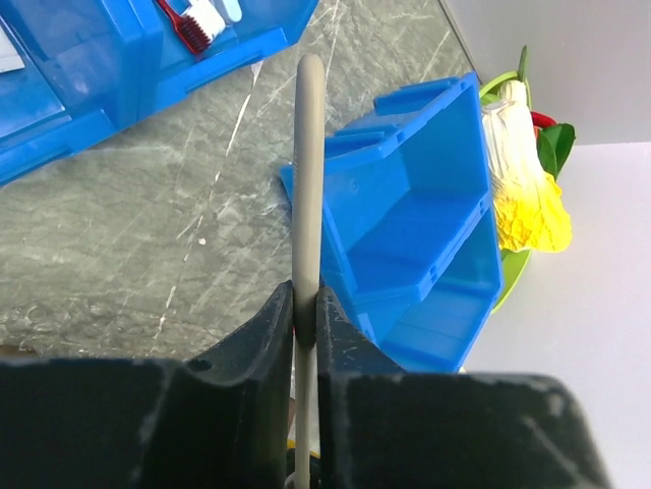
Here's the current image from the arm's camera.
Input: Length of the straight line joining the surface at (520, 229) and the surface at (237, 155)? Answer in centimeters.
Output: 37.6 cm
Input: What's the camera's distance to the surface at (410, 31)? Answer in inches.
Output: 20.8 in
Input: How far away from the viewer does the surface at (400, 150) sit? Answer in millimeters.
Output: 532 mm
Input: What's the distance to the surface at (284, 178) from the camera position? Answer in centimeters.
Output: 36.8 cm
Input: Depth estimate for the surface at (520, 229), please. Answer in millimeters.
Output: 517 mm
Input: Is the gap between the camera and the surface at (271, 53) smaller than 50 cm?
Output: yes
